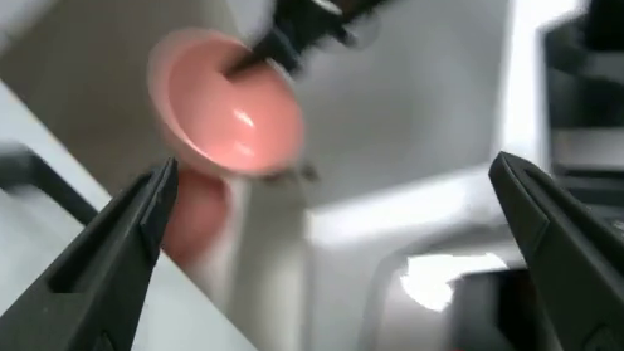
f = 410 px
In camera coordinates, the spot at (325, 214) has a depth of 0.828 m.
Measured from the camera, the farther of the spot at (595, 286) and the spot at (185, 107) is the spot at (185, 107).
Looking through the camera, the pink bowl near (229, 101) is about 0.428 m away.
